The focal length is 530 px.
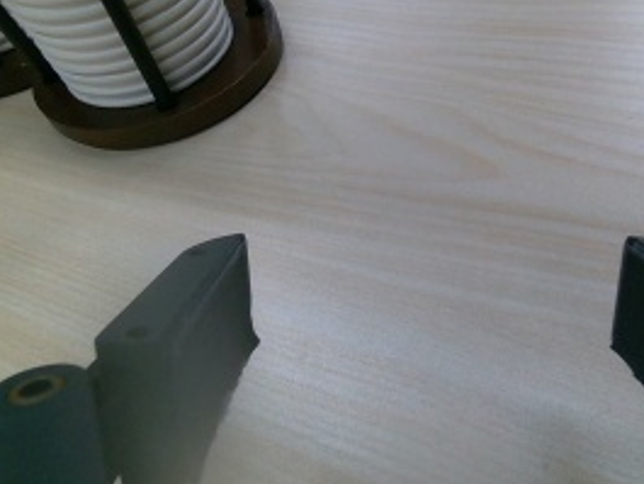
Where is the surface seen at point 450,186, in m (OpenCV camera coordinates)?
(0.043, -0.019, 0.172)

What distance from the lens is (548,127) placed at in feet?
0.58

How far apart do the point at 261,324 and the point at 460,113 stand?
0.344ft

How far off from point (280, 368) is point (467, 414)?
0.171ft

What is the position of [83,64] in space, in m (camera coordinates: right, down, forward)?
(-0.084, -0.064, 0.198)

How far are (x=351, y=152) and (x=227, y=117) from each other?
57 millimetres

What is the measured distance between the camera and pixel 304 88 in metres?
0.22

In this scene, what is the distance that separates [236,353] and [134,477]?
2.7cm

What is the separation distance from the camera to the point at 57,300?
18.0 cm

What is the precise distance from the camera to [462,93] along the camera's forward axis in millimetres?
197

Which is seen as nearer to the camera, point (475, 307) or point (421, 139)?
point (475, 307)

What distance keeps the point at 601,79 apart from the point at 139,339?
0.615ft

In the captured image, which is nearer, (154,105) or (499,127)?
(499,127)

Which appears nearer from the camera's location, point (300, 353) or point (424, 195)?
point (300, 353)

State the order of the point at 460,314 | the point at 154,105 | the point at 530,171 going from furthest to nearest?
1. the point at 154,105
2. the point at 530,171
3. the point at 460,314

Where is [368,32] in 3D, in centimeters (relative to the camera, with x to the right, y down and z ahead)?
(2.1, -9.3, 23.1)

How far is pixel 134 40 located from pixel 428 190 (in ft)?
0.37

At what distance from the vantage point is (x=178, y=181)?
20.0 centimetres

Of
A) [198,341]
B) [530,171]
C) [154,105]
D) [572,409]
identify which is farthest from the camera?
[154,105]

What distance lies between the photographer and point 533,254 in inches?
5.94

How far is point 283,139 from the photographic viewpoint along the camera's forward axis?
20.2cm

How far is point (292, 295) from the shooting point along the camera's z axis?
6.36 inches

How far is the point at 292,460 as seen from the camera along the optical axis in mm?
134
